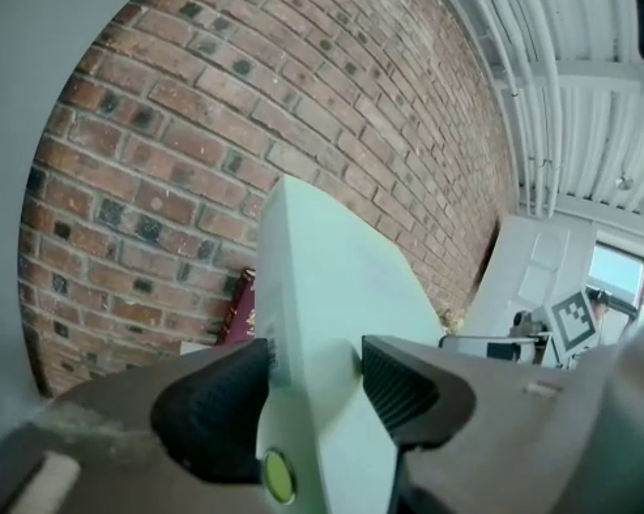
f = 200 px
**Question:** Could you work out the distance between the surface at (450, 238) and the surface at (439, 238)?
1. 12 centimeters 2. 57 centimeters 3. 26 centimeters 4. 125 centimeters
**Answer:** 1

**Question:** The surface at (459, 317): how much farther than the surface at (170, 228)?
1. 192 centimeters 2. 358 centimeters 3. 55 centimeters 4. 103 centimeters
**Answer:** 3

**Question:** depth check: the surface at (447, 161) vs the surface at (285, 77), which is farther
1. the surface at (285, 77) 2. the surface at (447, 161)
**Answer:** 2

**Question:** How do the surface at (450, 238) and the surface at (324, 69) compare, which is closer to the camera?
1. the surface at (450, 238) 2. the surface at (324, 69)
**Answer:** 2

**Question:** Calculate the distance from the surface at (285, 77) to the surface at (447, 161).
1. 44 centimeters 2. 69 centimeters
**Answer:** 2

**Question:** What's the camera's distance to the surface at (439, 238)?
1. 80 centimeters 2. 166 centimeters
**Answer:** 1

